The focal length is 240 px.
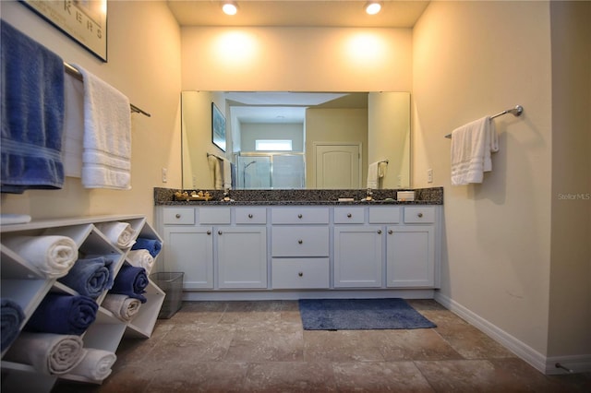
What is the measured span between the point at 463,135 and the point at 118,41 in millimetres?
2287

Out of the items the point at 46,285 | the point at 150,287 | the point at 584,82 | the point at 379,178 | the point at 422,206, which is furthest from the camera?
the point at 379,178

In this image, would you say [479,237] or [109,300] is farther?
[479,237]

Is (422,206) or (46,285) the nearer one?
(46,285)

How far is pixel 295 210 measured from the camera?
2004 millimetres

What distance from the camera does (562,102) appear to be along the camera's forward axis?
113 centimetres

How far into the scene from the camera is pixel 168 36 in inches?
83.4

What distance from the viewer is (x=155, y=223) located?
6.38 ft

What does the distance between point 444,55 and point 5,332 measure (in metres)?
2.79

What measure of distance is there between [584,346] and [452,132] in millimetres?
1321

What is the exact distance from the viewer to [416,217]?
79.5 inches

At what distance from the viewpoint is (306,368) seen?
47.2 inches

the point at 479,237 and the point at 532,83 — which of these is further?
the point at 479,237

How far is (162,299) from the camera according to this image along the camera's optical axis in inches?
63.4

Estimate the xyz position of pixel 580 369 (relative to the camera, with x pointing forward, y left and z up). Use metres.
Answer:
(1.17, -1.38, -0.84)

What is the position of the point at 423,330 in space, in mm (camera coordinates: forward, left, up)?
(1559, -826, -868)

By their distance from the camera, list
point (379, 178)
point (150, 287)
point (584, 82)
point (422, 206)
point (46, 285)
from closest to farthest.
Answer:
point (46, 285), point (584, 82), point (150, 287), point (422, 206), point (379, 178)

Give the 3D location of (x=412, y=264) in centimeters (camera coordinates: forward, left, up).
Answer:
(202, -98, -57)

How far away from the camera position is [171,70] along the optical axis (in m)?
2.18

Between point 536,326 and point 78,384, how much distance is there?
2.20 meters

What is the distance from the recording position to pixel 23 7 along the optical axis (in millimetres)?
986

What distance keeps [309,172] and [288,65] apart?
108cm

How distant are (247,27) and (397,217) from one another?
2274 mm
